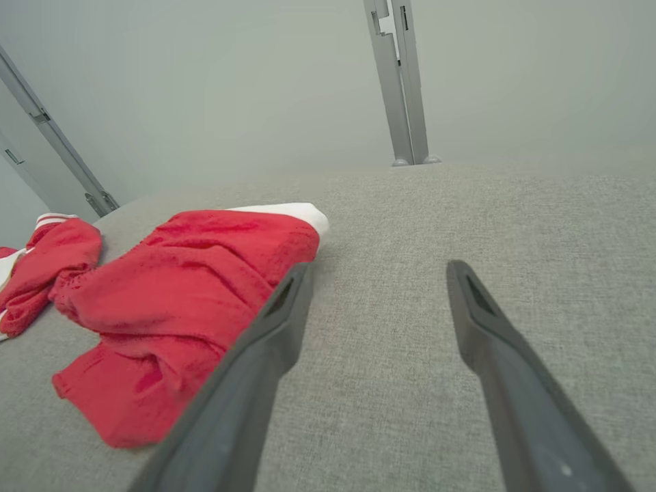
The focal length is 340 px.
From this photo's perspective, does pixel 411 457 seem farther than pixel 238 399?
Yes

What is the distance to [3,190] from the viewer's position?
0.773 meters

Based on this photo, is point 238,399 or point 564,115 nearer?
point 238,399

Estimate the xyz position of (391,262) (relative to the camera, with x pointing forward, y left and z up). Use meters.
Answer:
(0.240, -0.047, -0.012)

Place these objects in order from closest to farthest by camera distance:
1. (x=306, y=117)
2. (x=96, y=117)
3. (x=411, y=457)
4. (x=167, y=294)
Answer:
1. (x=411, y=457)
2. (x=167, y=294)
3. (x=306, y=117)
4. (x=96, y=117)

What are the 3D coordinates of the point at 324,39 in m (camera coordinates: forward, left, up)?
(0.602, 0.005, 0.371)

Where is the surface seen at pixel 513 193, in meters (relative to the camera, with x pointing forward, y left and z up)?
(0.269, -0.157, 0.045)

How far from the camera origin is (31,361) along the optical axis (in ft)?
0.959

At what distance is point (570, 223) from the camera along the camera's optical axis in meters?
0.219

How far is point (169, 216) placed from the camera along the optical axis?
445 millimetres

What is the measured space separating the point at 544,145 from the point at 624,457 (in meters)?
0.585

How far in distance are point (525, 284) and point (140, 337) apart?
0.224 m

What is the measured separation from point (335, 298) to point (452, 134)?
0.515 metres

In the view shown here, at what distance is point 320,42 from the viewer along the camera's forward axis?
1.996ft

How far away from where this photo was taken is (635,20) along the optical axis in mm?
412

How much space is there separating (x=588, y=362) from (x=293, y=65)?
675mm

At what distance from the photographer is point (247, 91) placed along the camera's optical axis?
72.6 centimetres

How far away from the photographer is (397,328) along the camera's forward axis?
0.195 meters

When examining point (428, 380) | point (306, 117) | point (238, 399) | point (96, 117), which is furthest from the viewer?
point (96, 117)

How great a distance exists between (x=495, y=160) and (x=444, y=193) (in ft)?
0.275

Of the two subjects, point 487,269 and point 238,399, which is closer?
point 238,399

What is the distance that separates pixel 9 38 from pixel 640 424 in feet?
4.387

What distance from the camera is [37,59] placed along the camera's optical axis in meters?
0.889
